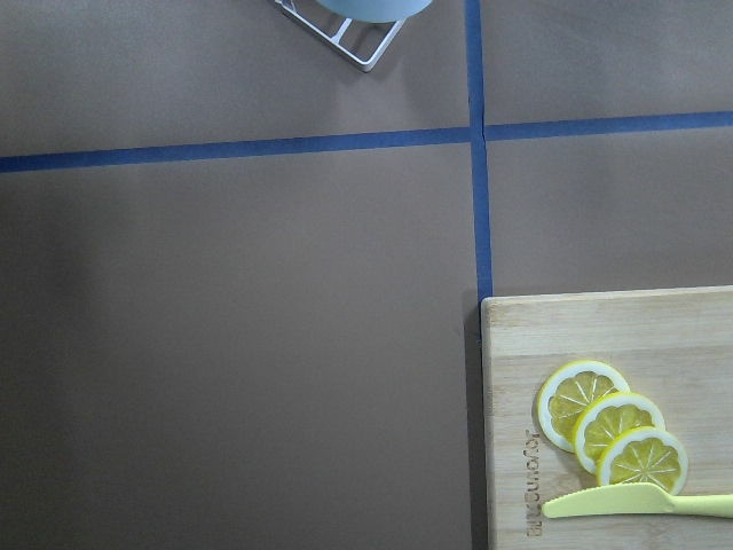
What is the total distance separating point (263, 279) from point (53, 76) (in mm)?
187

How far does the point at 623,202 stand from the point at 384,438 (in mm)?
217

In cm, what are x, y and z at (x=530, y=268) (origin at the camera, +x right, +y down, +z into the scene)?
(10.5, -0.6, 34.3)

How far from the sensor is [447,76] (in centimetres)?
33.7

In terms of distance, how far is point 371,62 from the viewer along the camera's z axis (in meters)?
0.330

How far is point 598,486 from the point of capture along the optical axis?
32.9 cm

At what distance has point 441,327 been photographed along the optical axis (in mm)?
346

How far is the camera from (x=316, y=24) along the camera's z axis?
1.091 ft

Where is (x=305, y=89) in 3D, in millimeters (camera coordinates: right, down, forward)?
(-39, -120, 339)

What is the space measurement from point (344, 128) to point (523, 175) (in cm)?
11.9

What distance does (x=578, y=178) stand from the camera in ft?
1.115

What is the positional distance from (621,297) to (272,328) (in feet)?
0.725

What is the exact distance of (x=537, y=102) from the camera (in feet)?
1.108

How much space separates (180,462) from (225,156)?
0.202 m

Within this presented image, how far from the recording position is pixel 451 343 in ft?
1.136

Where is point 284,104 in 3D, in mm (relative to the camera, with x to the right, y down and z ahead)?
(-52, -110, 339)

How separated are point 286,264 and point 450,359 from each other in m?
0.123

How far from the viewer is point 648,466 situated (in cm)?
32.9
